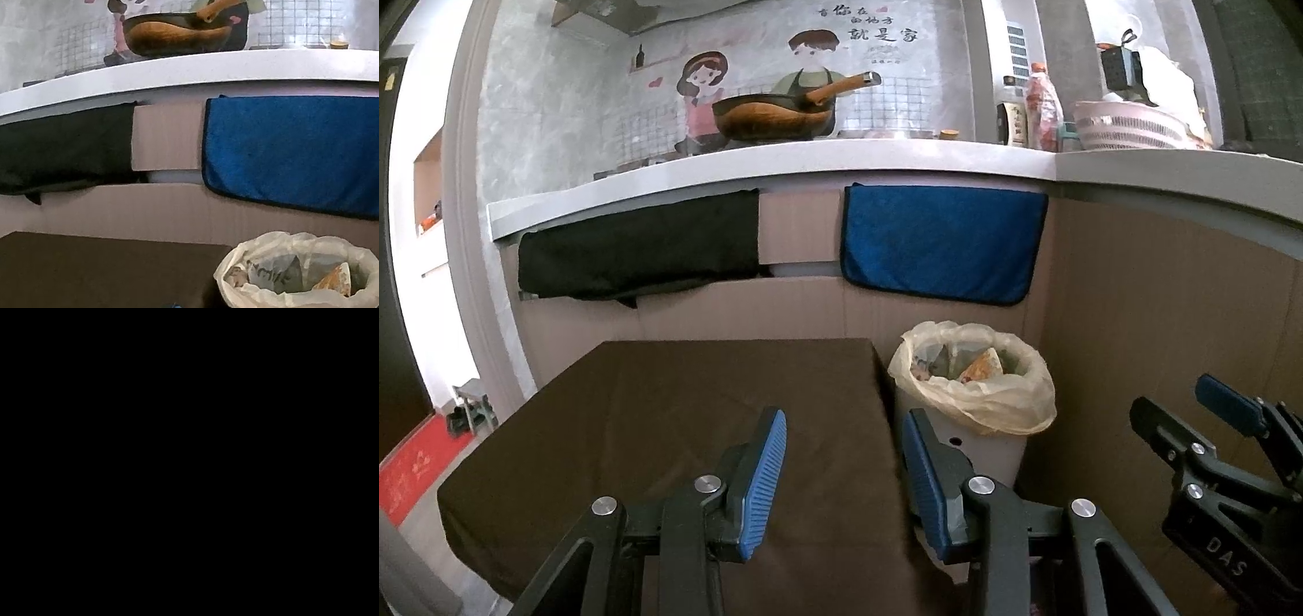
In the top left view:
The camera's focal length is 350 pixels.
Let me know the depth of pixel (269, 1). about 111.6 cm
what depth is pixel (128, 183) at about 72.1 cm
What's the camera depth reading for pixel (310, 199)? about 59.0 cm
delta depth pixel (305, 85) vs pixel (244, 302)? about 18.5 cm
Tell me how far into the scene pixel (5, 94) sits, measured from the camera. about 79.0 cm
Checking: how far is pixel (25, 268) from my camera right now? about 59.6 cm
Please give distance of pixel (305, 85) from pixel (244, 302). about 37.9 cm
